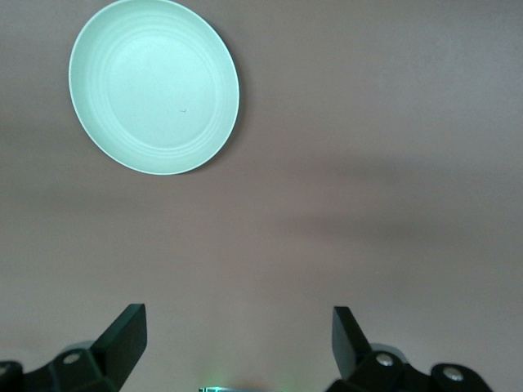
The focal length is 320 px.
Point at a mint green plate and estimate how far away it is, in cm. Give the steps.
Location: (155, 89)
Endpoints: (69, 87), (238, 87)
Size in pixels = 238 - 69 = 169 px
True size ≈ 22.4 cm
Distance from the camera = focal length · true size / size in pixels = 320 · 22.4 / 169 = 42.4 cm
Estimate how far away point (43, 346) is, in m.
0.59
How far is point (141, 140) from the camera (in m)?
0.46
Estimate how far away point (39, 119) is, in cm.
45.6
